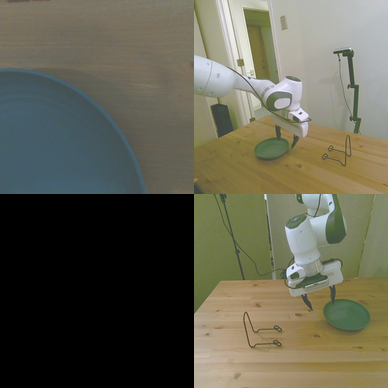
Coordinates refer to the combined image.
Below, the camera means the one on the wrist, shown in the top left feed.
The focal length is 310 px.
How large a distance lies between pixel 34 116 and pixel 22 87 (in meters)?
0.023

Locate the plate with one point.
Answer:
(28,152)

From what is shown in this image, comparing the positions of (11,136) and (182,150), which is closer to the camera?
(182,150)

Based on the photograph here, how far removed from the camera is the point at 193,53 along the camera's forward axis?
210 mm

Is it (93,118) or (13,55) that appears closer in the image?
(93,118)

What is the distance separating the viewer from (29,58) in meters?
0.242

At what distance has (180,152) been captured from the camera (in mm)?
207

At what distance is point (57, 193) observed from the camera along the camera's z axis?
0.222 meters

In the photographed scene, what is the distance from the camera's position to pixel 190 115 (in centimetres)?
20.7

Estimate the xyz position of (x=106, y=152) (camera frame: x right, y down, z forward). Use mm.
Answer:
(6, 38, 211)

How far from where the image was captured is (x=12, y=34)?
0.811 feet

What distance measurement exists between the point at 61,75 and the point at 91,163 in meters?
0.069

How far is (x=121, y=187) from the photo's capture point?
0.677ft

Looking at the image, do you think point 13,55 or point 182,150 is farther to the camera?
point 13,55

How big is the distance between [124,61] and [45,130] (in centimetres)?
7.7

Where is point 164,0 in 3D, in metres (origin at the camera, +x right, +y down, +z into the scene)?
(0.047, -0.067, 0.218)

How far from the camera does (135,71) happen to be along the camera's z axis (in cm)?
21.9

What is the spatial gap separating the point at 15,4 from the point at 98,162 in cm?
14.1
